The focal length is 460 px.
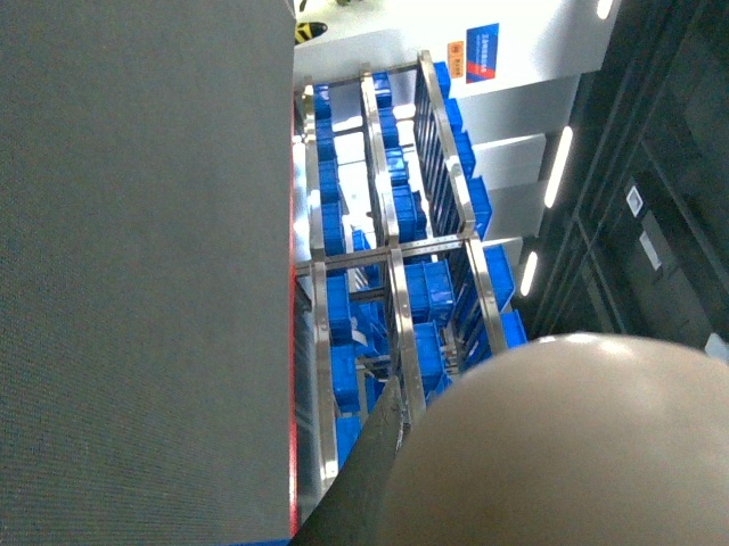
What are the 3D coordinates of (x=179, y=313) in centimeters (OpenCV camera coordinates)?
(-15.6, 2.5, 36.3)

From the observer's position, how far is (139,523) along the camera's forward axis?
27.5 centimetres

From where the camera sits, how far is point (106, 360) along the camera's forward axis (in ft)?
0.887

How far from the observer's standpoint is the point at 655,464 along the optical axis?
6.8cm

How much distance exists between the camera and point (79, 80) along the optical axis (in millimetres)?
291

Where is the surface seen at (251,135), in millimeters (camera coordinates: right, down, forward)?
(-174, -208, 641)

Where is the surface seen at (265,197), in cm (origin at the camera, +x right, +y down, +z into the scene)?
(-15.9, -12.5, 66.5)

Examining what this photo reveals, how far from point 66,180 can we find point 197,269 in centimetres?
15.5

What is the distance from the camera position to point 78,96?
287mm

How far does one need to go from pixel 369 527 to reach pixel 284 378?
0.522m

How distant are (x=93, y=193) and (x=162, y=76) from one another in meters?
0.177

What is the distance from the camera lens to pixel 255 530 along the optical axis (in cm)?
43.6

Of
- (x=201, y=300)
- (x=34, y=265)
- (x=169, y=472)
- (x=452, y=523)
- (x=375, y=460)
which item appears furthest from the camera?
(x=201, y=300)

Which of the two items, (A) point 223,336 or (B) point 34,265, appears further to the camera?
(A) point 223,336

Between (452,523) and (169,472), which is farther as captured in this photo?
(169,472)

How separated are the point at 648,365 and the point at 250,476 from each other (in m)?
0.438

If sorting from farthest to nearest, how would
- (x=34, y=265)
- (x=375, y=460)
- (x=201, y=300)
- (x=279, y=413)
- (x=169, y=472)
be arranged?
(x=279, y=413)
(x=201, y=300)
(x=169, y=472)
(x=34, y=265)
(x=375, y=460)

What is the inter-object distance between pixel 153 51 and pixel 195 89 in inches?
3.13

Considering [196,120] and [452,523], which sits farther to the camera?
[196,120]

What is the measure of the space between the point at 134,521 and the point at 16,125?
233 mm

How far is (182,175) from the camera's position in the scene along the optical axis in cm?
41.4

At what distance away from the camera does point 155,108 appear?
0.385 meters

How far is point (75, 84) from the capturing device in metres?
0.287
